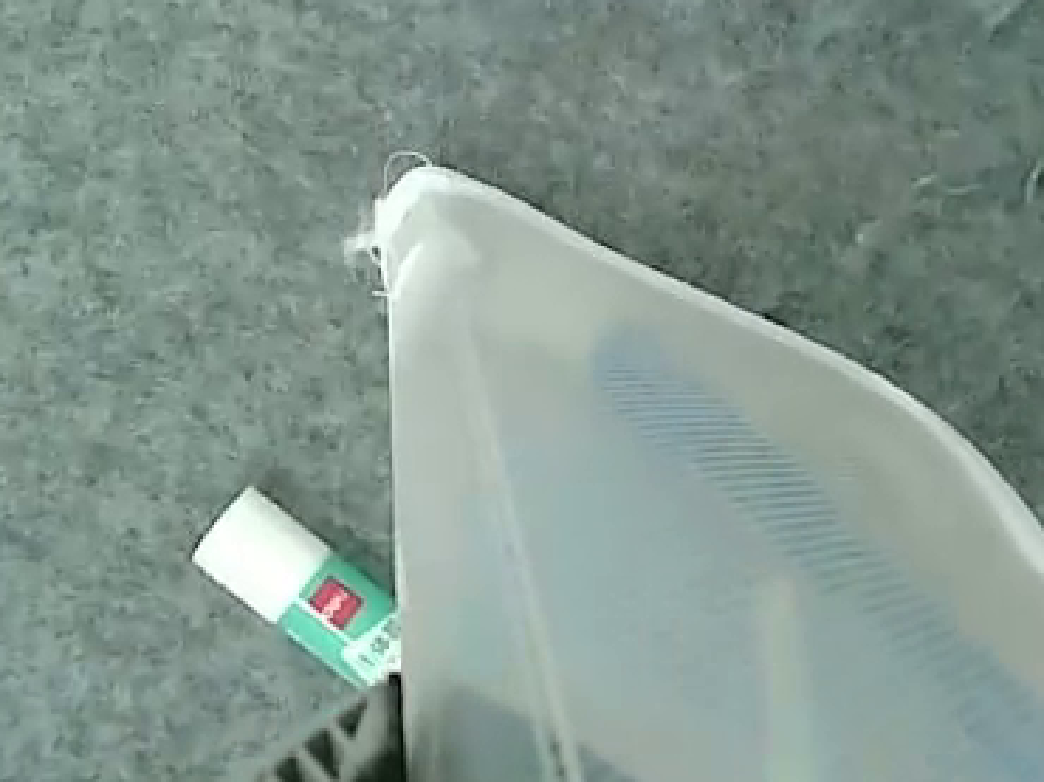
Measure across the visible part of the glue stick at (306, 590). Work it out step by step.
True span: about 1.8 cm
Endpoints: (278, 625), (335, 555)
Span in pixels = sqrt((335 - 278)^2 + (625 - 555)^2) = 90 px
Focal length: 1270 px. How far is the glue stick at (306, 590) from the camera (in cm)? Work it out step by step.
Depth = focal length * true span / span in pixels = 1270 * 1.8 / 90 = 25.4 cm
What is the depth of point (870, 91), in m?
0.280
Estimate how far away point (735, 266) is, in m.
0.278
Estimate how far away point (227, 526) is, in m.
0.252
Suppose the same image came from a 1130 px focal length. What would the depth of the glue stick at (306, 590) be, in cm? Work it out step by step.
Depth = focal length * true span / span in pixels = 1130 * 1.8 / 90 = 22.6 cm
